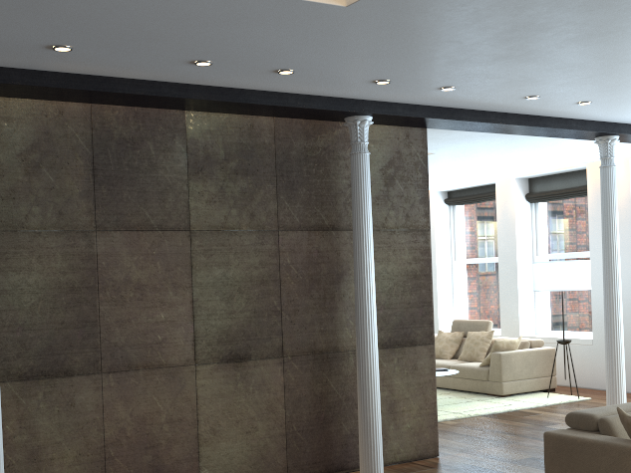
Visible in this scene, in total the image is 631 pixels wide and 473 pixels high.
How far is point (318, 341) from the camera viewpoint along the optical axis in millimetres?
7126

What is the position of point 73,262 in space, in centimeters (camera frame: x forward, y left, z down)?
(612, 168, 18)

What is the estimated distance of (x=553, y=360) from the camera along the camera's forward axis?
11678mm

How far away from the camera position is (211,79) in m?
6.09

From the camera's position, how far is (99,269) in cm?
621

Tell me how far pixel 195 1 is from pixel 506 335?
384 inches

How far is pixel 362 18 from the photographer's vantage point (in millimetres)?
4831

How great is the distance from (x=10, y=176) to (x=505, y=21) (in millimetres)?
3337

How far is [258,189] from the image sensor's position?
693cm

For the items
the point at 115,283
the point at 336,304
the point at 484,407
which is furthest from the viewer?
the point at 484,407

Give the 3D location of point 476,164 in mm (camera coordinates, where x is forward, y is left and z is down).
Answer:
(11334, -2055, -909)

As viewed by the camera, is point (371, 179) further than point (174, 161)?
Yes

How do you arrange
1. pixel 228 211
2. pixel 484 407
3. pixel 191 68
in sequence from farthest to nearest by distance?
pixel 484 407 → pixel 228 211 → pixel 191 68

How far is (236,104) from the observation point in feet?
21.1

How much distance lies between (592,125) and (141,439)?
502 centimetres

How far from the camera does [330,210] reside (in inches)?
286

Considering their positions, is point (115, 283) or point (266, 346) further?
point (266, 346)

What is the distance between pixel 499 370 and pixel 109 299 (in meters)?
6.38

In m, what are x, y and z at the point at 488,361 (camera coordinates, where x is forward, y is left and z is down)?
(11.47, -2.26, 1.64)

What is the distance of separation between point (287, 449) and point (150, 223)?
2.09 metres

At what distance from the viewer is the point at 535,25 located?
5.10 metres

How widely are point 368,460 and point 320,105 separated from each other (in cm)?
282

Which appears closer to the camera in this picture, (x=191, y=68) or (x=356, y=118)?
(x=191, y=68)
